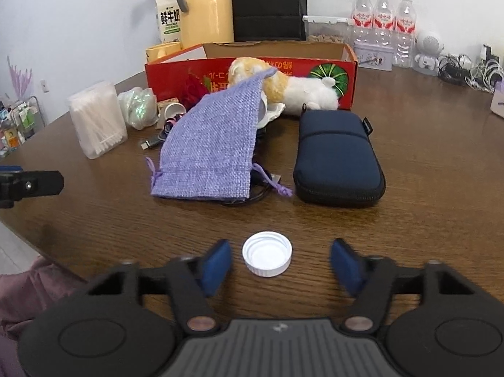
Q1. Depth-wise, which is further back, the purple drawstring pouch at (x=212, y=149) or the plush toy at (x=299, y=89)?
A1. plush toy

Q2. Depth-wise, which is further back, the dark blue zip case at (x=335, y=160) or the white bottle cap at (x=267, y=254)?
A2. dark blue zip case

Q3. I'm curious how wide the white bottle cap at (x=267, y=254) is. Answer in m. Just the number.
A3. 0.030

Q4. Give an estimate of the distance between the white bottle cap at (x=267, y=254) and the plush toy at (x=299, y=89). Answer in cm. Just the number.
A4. 21.2

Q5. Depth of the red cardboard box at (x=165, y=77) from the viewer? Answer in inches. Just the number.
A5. 14.7

